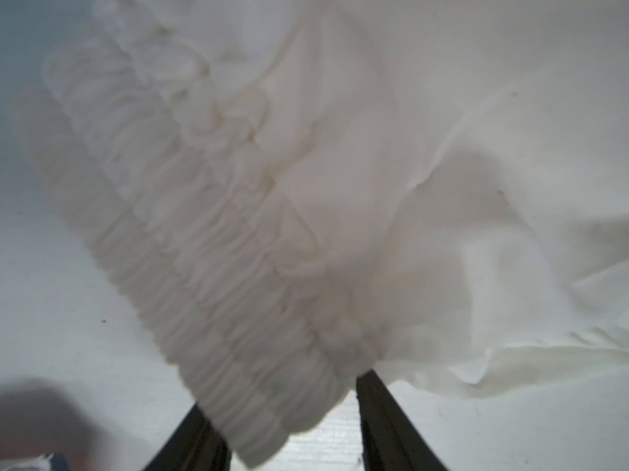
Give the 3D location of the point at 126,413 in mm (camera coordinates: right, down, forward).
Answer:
(-82, 72, 111)

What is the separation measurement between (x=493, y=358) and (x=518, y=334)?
1.4 cm

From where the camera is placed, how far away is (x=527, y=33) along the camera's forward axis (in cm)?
12.0

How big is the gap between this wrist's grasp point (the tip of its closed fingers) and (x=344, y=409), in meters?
0.039

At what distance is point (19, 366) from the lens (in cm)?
10.6

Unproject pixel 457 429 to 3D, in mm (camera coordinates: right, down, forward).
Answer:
(64, 82, 124)

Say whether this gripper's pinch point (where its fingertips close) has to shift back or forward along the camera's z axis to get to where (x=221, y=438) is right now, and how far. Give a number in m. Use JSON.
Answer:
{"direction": "back", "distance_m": 0.020}

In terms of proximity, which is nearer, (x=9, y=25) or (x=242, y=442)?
(x=242, y=442)

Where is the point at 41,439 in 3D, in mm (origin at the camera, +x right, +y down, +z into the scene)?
(-117, 82, 108)

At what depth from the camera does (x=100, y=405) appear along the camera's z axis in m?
0.110

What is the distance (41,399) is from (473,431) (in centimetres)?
19.0

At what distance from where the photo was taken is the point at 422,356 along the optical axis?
117 millimetres

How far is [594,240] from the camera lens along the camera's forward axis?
4.87 inches

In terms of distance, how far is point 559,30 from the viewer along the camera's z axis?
12.2cm

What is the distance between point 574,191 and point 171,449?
17.3cm

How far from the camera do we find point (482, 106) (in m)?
0.121

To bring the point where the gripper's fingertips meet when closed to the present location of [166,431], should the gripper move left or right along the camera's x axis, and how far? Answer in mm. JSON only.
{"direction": "left", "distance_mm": 59}

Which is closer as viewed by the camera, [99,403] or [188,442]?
[188,442]

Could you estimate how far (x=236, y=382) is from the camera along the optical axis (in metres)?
0.081

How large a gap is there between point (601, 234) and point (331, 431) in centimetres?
14.5

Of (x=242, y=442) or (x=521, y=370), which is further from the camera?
(x=521, y=370)

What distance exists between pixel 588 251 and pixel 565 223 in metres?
0.015

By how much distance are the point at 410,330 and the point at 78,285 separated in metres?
0.143

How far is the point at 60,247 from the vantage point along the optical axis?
0.351 feet

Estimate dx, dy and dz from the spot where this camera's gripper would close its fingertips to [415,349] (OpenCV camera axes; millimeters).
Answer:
(48, -3, 20)
